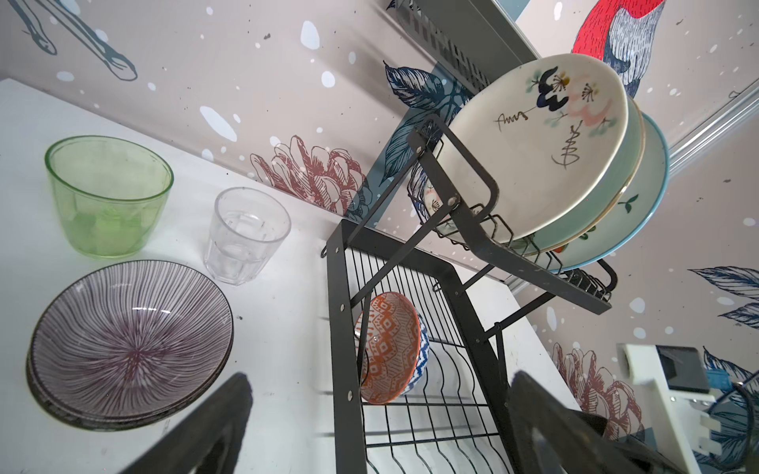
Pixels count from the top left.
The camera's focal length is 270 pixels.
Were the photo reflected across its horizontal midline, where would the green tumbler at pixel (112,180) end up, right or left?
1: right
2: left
2
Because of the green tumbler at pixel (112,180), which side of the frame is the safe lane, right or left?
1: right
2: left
1
